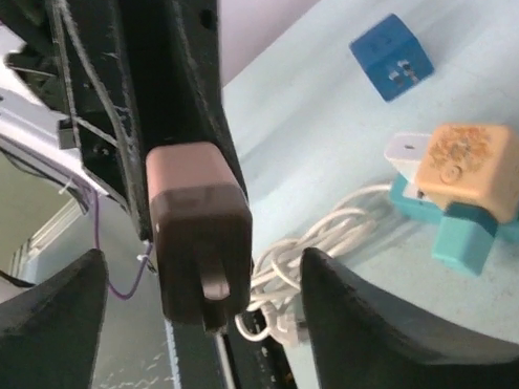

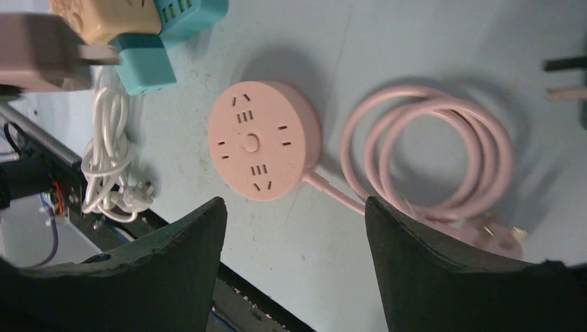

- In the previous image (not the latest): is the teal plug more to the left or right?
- Right
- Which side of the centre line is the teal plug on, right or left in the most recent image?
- Left
